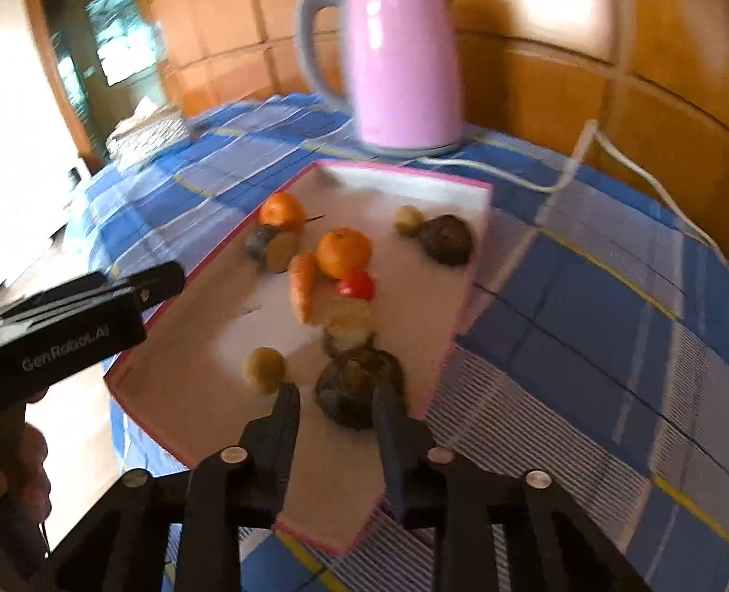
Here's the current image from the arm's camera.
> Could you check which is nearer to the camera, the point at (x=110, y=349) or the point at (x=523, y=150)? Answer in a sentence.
It's the point at (x=110, y=349).
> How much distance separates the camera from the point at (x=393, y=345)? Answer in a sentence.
I'd say 8.1in.
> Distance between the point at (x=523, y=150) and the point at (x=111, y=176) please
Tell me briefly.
Roughly 32.5in.
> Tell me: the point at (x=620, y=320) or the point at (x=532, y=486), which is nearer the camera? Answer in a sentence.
The point at (x=532, y=486) sits closer.
